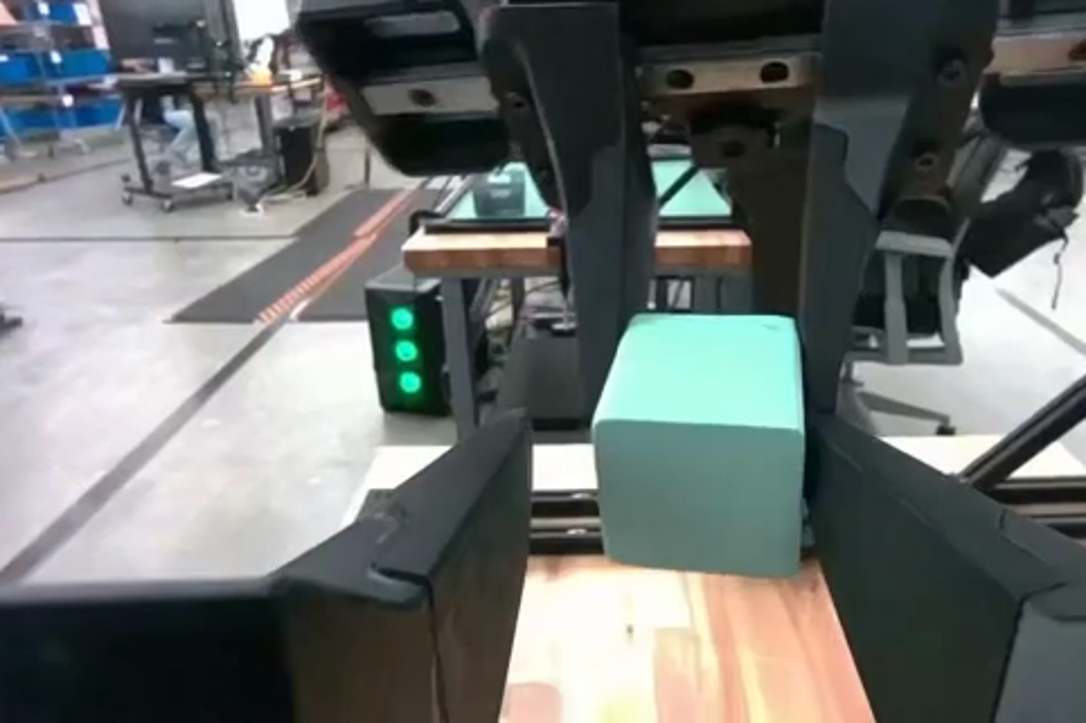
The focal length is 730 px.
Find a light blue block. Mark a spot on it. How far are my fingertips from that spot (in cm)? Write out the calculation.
Where the fingertips would meet: pixel (689, 451), depth ≈ 11.0 cm
Light blue block: pixel (699, 406), depth ≈ 10.8 cm
Forward = object depth - fingertip depth = 10.8 - 11.0 = -0.2 cm
Right of the fingertips ≈ 0.1 cm
Down from the fingertips ≈ -0.7 cm
Total distance = √(forward² + right² + down²) = √((-0.2)² + 0.1² + (-0.7)²) = 0.7 cm
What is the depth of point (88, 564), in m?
1.980
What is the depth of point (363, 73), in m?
0.184
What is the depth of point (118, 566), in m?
1.969
